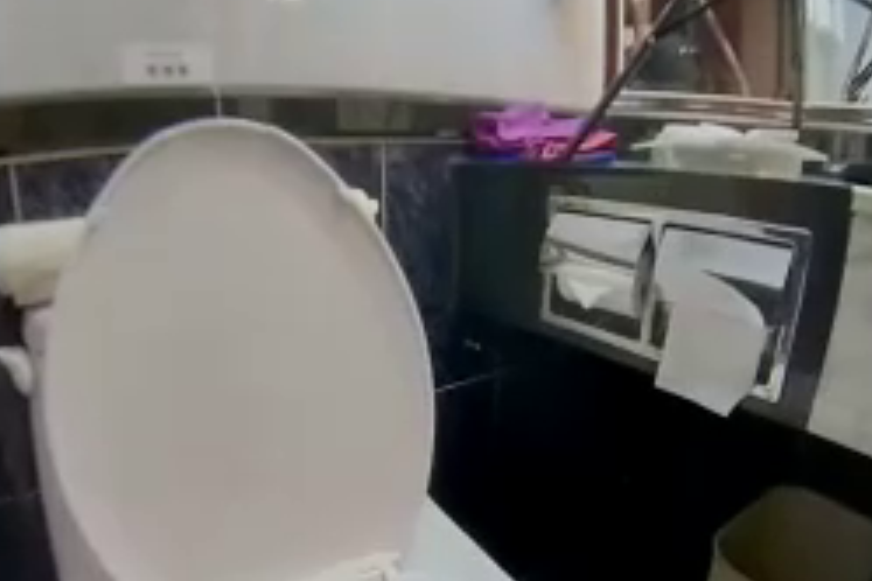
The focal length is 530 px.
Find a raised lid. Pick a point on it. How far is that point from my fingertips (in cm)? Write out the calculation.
Where the fingertips would meet: pixel (418, 572), depth ≈ 11.0 cm
Raised lid: pixel (236, 369), depth ≈ 45.2 cm
Ahead = object depth - fingertip depth = 45.2 - 11.0 = 34.2 cm
Right of the fingertips ≈ -13.6 cm
Down from the fingertips ≈ -1.8 cm
Straight-line distance = √(ahead² + right² + down²) = √(34.2² + (-13.6)² + (-1.8)²) = 36.8 cm
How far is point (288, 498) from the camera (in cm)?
47.7
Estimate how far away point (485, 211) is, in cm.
74.7
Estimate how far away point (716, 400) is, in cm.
48.2
